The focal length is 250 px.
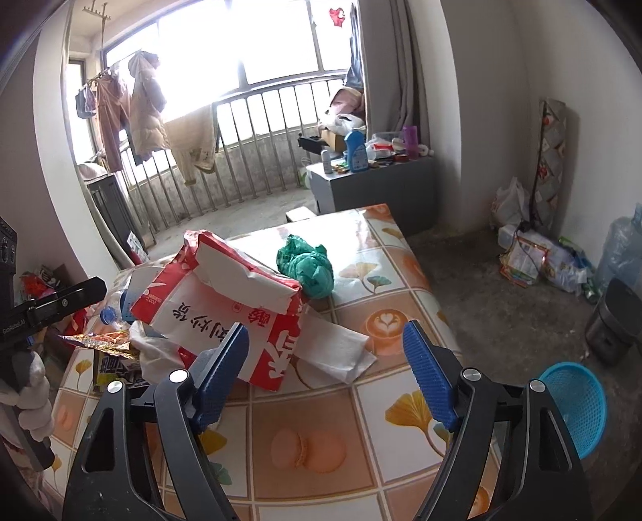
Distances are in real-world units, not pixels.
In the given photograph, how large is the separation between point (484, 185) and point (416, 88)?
2.111 feet

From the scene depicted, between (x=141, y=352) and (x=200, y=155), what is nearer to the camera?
(x=141, y=352)

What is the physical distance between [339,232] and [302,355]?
0.25 metres

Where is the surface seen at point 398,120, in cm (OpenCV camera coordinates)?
(39.9, -82.1, 119.7)

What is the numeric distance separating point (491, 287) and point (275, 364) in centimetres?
94.6

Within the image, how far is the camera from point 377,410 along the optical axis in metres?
0.18

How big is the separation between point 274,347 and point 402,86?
1.42 metres

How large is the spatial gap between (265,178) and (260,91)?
0.85 meters

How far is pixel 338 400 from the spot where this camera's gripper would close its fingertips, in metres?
0.10

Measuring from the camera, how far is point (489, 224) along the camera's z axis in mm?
1168

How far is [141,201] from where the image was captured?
200.0 cm

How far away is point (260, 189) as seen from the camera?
2.27 meters

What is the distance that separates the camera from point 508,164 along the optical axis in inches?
39.39

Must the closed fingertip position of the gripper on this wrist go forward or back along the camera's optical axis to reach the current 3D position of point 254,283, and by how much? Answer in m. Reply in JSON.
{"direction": "forward", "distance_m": 0.066}

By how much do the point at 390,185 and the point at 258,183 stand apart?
1579 mm

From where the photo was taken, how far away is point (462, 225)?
3.819 ft

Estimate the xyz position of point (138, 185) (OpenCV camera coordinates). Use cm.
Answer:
(-197.3, -82.0, 190.7)

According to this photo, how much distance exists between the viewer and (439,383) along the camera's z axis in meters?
0.07

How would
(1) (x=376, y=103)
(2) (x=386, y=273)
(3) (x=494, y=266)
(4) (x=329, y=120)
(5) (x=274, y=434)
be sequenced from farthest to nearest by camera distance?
1. (4) (x=329, y=120)
2. (1) (x=376, y=103)
3. (3) (x=494, y=266)
4. (2) (x=386, y=273)
5. (5) (x=274, y=434)

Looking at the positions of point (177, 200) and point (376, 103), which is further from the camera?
point (177, 200)

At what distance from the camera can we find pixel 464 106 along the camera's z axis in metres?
0.83

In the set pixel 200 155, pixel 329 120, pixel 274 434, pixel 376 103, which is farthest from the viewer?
pixel 200 155

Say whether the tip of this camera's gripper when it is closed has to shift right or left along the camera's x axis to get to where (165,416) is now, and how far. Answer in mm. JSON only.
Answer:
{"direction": "left", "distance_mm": 47}

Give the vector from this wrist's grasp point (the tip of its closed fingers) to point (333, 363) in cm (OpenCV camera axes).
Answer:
(0.3, 5.6, 8.9)

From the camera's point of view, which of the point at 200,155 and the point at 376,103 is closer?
the point at 376,103

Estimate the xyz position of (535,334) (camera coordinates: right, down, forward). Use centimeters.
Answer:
(72.6, 24.7, 61.5)

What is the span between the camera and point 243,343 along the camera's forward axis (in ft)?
0.34
